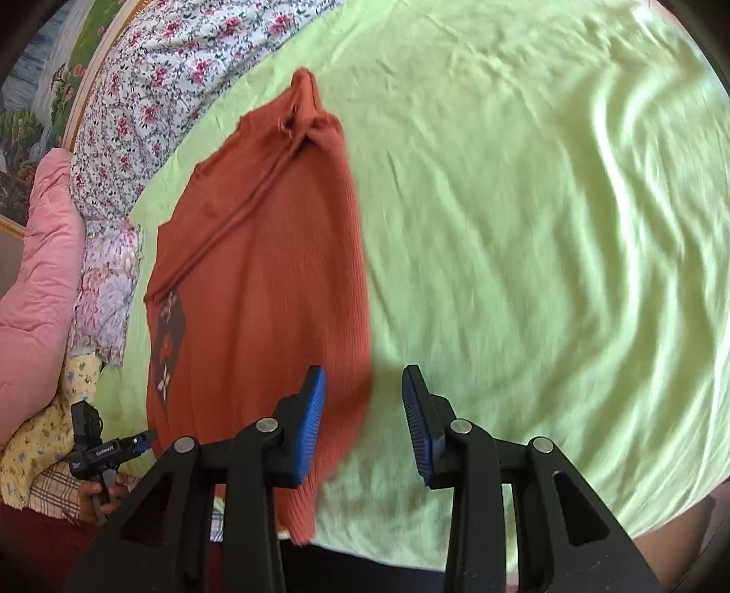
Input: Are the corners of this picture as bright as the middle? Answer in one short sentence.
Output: No, the corners are darker than the middle.
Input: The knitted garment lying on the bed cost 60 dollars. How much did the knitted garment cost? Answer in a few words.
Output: 60 dollars
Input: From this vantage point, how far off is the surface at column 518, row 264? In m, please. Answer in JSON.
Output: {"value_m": 0.11}
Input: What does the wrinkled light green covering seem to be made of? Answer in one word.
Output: Fabric
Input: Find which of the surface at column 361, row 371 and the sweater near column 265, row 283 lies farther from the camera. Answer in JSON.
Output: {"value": "sweater near column 265, row 283"}
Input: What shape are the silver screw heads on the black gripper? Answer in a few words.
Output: Round, like small discs
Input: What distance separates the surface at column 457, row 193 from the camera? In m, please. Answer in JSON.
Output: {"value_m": 0.14}
